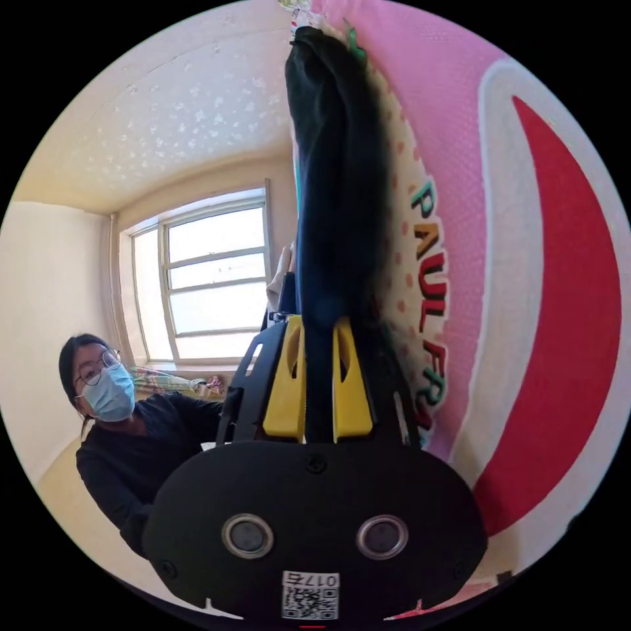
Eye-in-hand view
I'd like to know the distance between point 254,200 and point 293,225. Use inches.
24.3in
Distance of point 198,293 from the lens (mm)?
1918mm
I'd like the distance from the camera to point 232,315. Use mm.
2013mm
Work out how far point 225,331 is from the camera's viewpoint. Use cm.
203.6cm
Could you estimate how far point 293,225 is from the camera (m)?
1.593m
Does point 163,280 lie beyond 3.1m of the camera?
no
